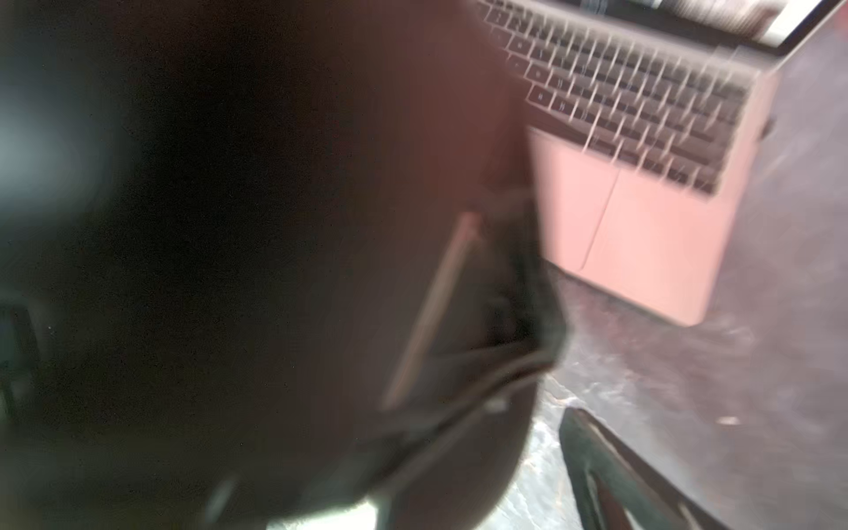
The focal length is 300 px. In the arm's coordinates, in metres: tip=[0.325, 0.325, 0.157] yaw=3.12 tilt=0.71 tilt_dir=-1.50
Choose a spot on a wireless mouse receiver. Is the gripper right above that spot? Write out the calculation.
Wireless mouse receiver: pixel (769, 126)
Spot straight below the gripper: (434, 377)
Gap right in the image ≈ 0.275 m
Gap up in the image ≈ 0.188 m
Image right, in the arm's axes = (cos(yaw), sin(yaw)) = (cos(3.12), sin(3.12)) = (-1.000, 0.022)
Image up, in the arm's axes = (-sin(yaw), cos(yaw)) = (-0.022, -1.000)
Move = gap right * image right + gap up * image up = 0.275 * (-1.000, 0.022) + 0.188 * (-0.022, -1.000) = (-0.279, -0.182) m
New position = tip + move = (0.325, 0.325) + (-0.279, -0.182) = (0.046, 0.143) m
Length of the move = sqrt((-0.279)^2 + (-0.182)^2) = 0.333 m
Lined up (within 0.02 m)? 0.333 >= 0.02, so no
